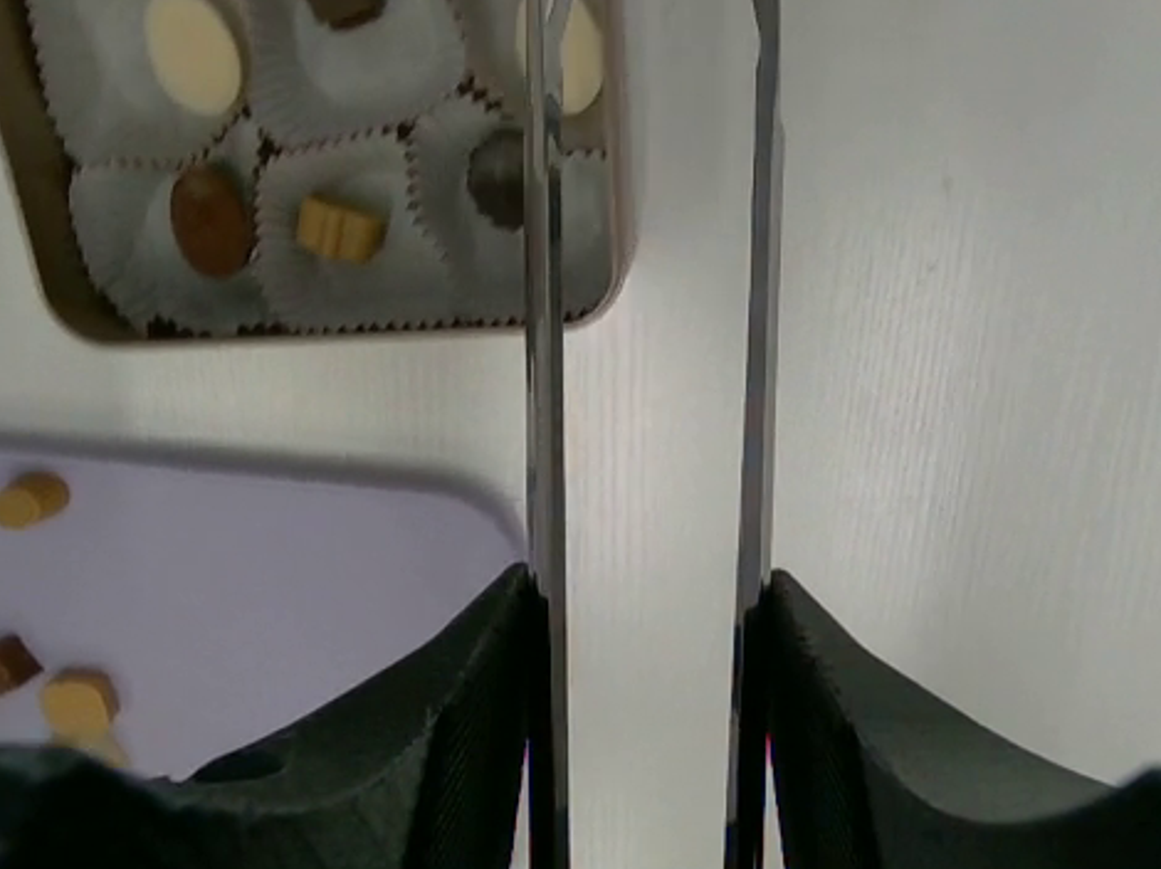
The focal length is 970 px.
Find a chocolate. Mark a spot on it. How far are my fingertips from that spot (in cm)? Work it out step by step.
Where the fingertips would meet: pixel (647, 587), depth ≈ 14.9 cm
Chocolate: pixel (208, 213), depth ≈ 32.3 cm
Ahead = object depth - fingertip depth = 32.3 - 14.9 = 17.4 cm
Right of the fingertips ≈ -15.1 cm
Down from the fingertips ≈ -10.5 cm
Straight-line distance = sqrt(ahead^2 + right^2 + down^2) = sqrt(17.4^2 + (-15.1)^2 + (-10.5)^2) = 25.3 cm
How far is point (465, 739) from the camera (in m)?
0.086
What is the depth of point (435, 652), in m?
0.112
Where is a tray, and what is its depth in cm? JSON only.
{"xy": [235, 596], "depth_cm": 39.3}
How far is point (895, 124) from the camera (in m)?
0.327
